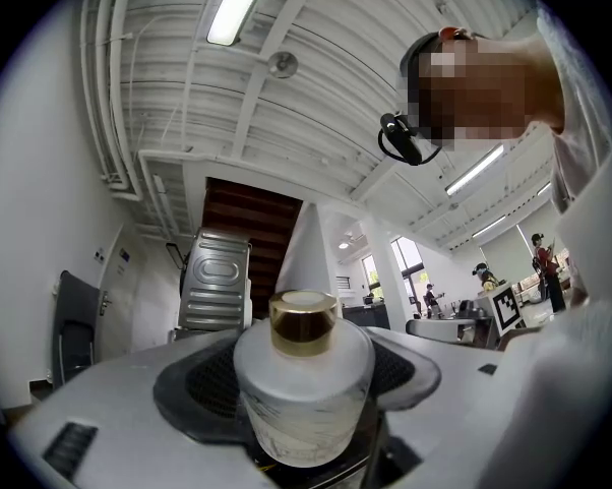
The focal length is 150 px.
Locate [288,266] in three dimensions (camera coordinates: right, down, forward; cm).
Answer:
(-29.3, 36.9, 249.2)

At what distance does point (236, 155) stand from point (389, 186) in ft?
7.071

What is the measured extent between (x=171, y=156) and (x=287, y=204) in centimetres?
147.2

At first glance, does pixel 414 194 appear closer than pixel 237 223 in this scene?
No

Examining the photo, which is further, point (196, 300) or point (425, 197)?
point (425, 197)

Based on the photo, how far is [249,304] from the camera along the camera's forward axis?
3.718 feet

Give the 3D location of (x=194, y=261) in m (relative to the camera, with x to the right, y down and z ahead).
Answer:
(-0.868, 0.128, 1.033)

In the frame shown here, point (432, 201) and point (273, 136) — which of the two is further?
point (432, 201)

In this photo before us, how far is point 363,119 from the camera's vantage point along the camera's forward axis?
51.01 inches

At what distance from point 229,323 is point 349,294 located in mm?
7359

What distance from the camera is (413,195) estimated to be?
2.326m

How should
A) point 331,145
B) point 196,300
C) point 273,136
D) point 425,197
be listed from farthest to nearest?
point 425,197, point 331,145, point 273,136, point 196,300

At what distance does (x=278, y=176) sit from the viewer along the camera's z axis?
1.611 m

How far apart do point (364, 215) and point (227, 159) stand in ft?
6.567

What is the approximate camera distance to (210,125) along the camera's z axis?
1.177m

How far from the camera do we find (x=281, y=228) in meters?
2.243

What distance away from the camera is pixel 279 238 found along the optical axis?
230.8 cm

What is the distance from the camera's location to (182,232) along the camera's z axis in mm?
2291

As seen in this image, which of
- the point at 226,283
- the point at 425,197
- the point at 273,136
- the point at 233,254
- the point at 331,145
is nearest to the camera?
the point at 226,283

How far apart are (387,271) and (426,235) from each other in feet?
9.068

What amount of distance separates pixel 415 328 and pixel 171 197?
2.834 m

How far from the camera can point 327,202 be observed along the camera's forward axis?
2045 millimetres

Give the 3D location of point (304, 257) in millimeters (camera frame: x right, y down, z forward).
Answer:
(-20, 179, 2058)
